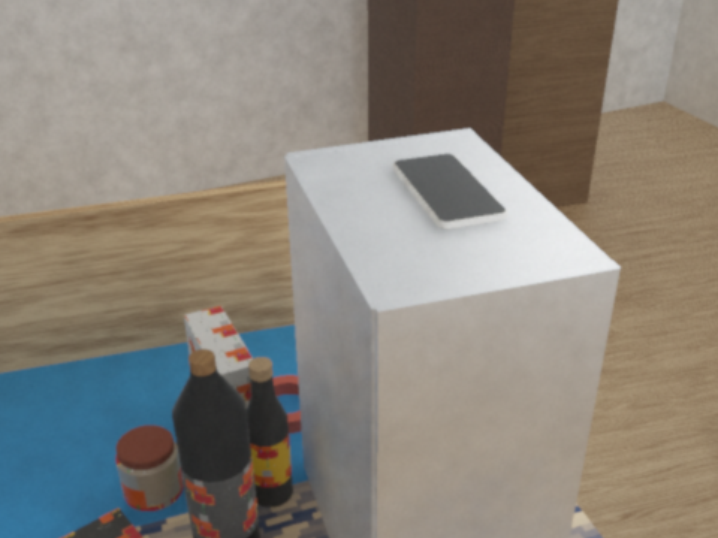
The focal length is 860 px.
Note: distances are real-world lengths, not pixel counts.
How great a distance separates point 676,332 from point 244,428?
2.023 m

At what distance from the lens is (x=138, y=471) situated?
114.4 cm

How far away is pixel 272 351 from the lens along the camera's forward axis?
1499 millimetres

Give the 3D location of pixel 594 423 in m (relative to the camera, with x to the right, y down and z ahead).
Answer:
(0.643, 0.423, 2.337)

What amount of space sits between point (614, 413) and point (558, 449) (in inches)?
62.32

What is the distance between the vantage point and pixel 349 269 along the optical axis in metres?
0.785

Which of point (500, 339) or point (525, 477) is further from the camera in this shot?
point (525, 477)

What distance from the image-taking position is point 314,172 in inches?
37.86

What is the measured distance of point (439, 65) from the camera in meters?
2.820

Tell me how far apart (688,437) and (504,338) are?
172.4 cm

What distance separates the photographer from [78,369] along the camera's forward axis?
1.461m

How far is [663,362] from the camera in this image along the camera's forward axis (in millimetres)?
2566

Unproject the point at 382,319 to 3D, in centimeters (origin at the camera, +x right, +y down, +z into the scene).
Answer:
(2.0, 4.3, 73.1)

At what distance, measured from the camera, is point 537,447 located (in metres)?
0.875

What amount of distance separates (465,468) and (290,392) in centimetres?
58.2

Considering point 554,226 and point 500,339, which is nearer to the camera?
point 500,339
